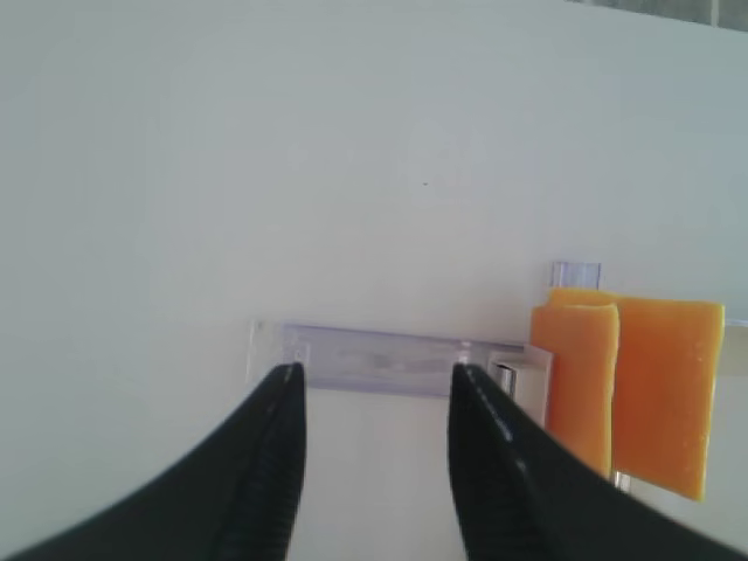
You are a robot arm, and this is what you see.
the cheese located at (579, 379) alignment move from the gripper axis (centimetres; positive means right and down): (9, 7)
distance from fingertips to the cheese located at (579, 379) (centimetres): 16
